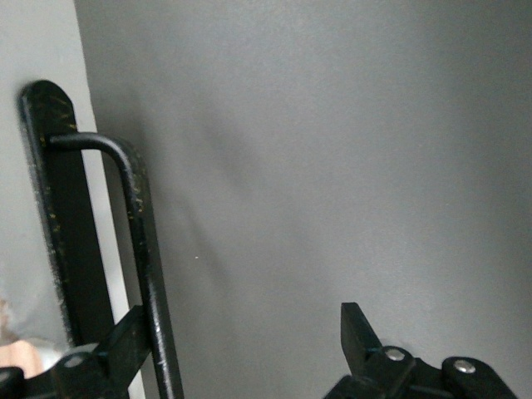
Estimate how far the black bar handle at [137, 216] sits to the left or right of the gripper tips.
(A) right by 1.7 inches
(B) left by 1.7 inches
(B) left by 1.7 inches
